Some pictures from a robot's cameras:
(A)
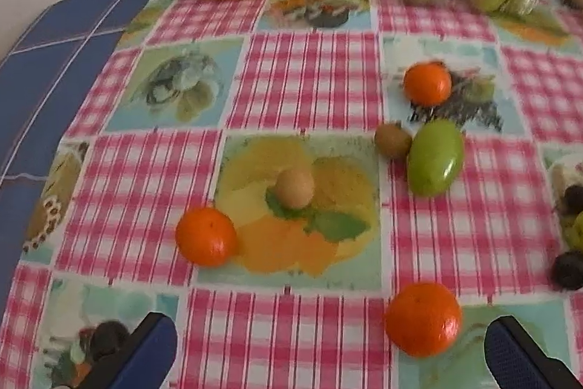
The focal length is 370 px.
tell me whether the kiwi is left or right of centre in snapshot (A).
right
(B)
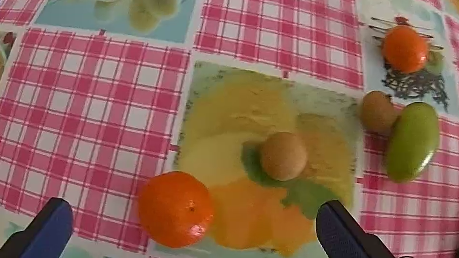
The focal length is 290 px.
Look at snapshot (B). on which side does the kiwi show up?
right
